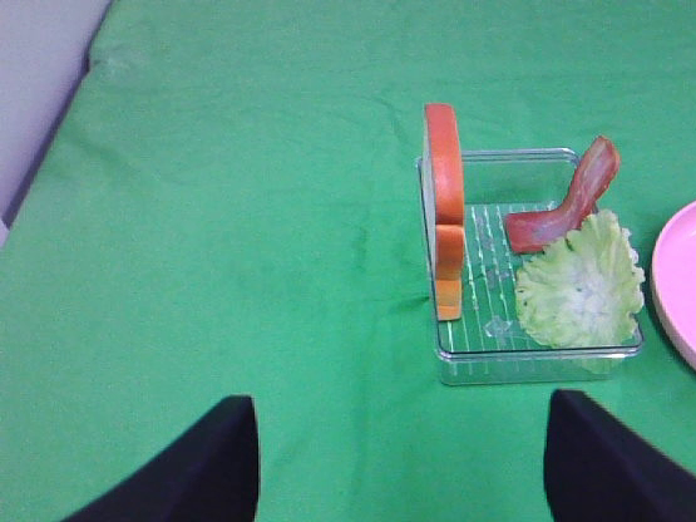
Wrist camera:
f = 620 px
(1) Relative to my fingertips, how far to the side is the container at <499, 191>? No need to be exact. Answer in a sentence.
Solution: It comes to 9cm right.
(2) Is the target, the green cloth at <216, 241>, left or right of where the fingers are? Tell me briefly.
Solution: left
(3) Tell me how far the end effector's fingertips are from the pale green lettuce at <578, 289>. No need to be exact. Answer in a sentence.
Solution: The pale green lettuce at <578, 289> is 37cm away.
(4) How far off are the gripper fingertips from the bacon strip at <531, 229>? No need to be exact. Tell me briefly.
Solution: 41cm away.
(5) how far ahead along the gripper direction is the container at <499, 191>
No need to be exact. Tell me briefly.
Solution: Something like 42cm.
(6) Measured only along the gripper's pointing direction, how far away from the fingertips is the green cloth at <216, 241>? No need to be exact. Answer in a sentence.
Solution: The green cloth at <216, 241> is 38cm ahead.
